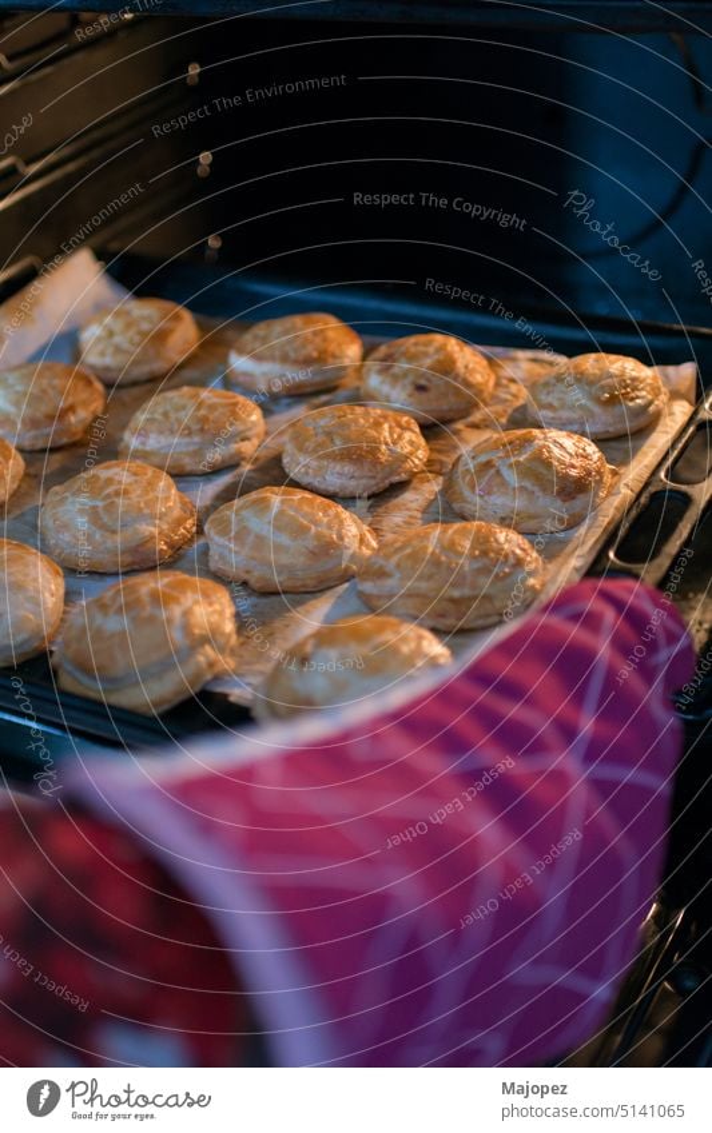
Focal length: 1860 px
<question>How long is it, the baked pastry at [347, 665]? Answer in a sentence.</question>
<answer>End to end, the baked pastry at [347, 665] spans about 0.095 m.</answer>
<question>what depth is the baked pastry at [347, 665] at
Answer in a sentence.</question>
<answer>Looking through the camera, the baked pastry at [347, 665] is about 0.924 m away.</answer>
